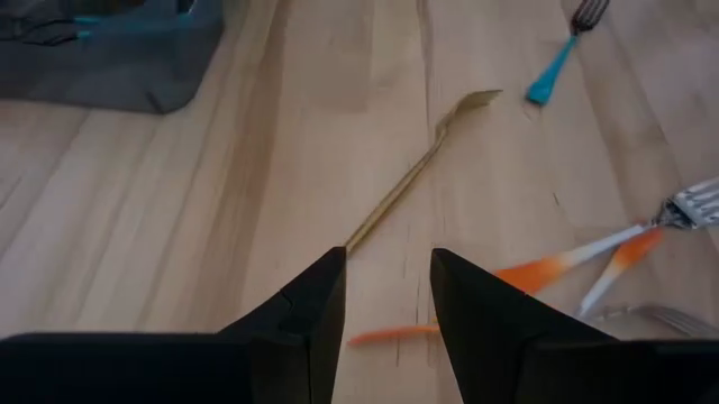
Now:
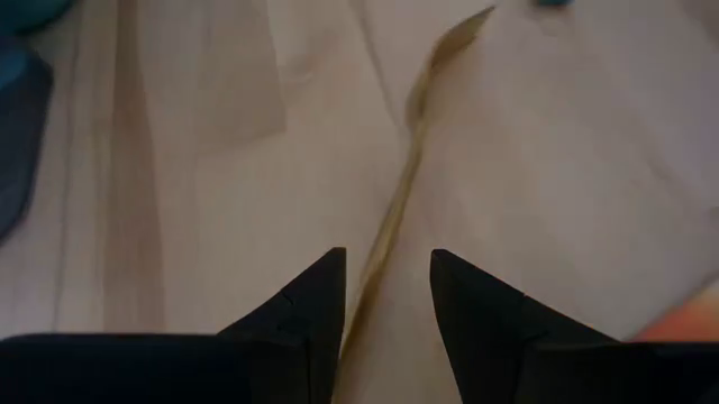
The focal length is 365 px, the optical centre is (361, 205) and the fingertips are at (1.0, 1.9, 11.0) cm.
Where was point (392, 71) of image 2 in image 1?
[435, 104]
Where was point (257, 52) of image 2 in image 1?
[359, 63]
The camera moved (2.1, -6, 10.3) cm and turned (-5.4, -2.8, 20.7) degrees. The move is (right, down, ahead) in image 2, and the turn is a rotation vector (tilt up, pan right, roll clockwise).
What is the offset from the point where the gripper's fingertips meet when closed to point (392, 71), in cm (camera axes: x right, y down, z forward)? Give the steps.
Match in image 1: (435, 104)
Lens distortion: small
Without the rotation = (435, 104) rotated by (5.4, 2.8, -20.7) degrees = (407, 41)
Disparity in y = 41 - 71 = -30 px
Pixels from centre = 41 - 205 = -164 px
Depth = (focal length * move down - pixels from centre * move ahead) / disparity = (365 * (-6) - (-164) * 10.3) / (-30) = (-2190 - (-1689.2)) / (-30) = -500.8 / (-30) = 16.7 cm
Right of the camera = (x - centre x) * depth / focal length = (392 - 361) * 16.7 / 365 = 1.4 cm
Down from the camera = (y - centre y) * depth / focal length = (71 - 205) * 16.7 / 365 = -6.1 cm
Offset = (right, down, depth) - fingertips = (1.4, -6.1, 16.7) - (1.0, 1.9, 11.0) = (0.4, -8.0, 5.7) cm
Between the fingers? no
